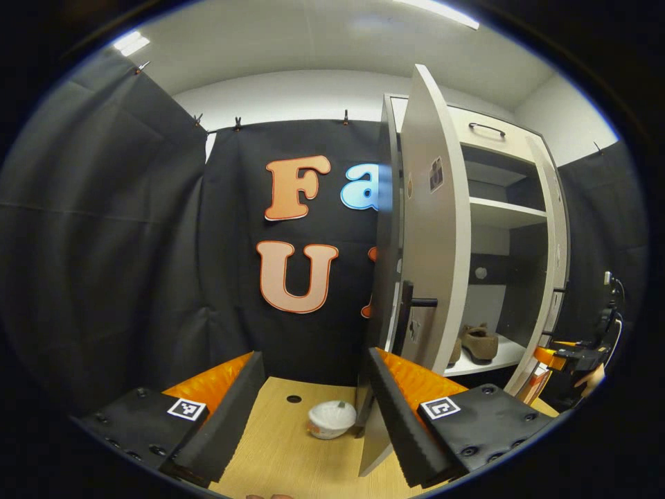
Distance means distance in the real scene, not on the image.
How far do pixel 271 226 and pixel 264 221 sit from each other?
41mm

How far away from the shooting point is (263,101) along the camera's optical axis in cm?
103.7

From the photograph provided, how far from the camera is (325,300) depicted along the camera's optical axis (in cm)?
83.0

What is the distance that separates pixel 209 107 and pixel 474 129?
1.505 m

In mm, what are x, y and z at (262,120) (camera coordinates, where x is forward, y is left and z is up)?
(1029, 387, 853)

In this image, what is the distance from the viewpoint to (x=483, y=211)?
1.579ft

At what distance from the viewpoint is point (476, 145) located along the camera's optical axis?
16.65 inches

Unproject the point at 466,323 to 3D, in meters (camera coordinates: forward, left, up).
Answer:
(0.656, -0.492, -0.297)

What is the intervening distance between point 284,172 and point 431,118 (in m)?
0.808

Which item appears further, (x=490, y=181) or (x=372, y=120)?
(x=372, y=120)

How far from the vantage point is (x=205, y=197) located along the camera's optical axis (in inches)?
34.79

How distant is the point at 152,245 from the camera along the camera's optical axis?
0.589 meters

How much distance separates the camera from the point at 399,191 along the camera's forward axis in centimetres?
44.1

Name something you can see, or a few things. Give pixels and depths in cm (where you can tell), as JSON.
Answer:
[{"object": "white bowl", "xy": [331, 419], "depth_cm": 43.1}, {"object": "wooden table", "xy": [280, 443]}, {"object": "brown shoe", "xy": [480, 343], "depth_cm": 42.1}]

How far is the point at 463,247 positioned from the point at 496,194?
2.450 feet

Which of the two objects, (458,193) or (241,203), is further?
(241,203)

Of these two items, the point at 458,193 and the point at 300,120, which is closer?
the point at 458,193

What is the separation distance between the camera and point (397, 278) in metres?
0.436
